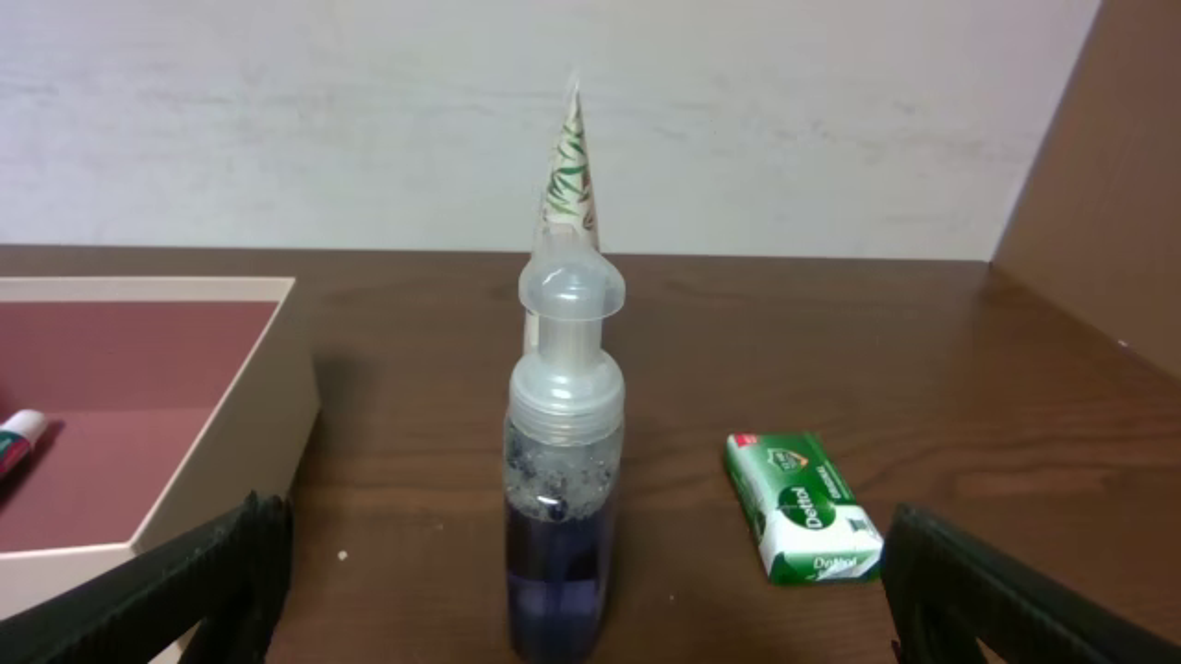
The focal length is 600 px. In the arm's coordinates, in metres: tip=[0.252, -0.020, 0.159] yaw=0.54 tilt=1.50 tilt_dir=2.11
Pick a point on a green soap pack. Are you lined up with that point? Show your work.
Green soap pack: at (818, 537)
Going straight down, the gripper lands: below the picture
Gap right in the picture ≈ 0.112 m
Gap up in the picture ≈ 0.135 m
Picture right, in the arm's axes = (cos(yaw), sin(yaw)) = (cos(0.54), sin(0.54)) = (0.858, 0.514)
Picture up, in the arm's axes = (-sin(yaw), cos(yaw)) = (-0.514, 0.858)
Move = gap right · picture right + gap up · picture up = 0.112 · (0.858, 0.514) + 0.135 · (-0.514, 0.858) = (0.027, 0.173) m
Target = tip + move = (0.252, -0.020) + (0.027, 0.173) = (0.279, 0.153) m
Distance to move = √(0.027² + 0.173²) = 0.175 m
Lined up (within 0.02 m)? 0.175 ≥ 0.02, so no
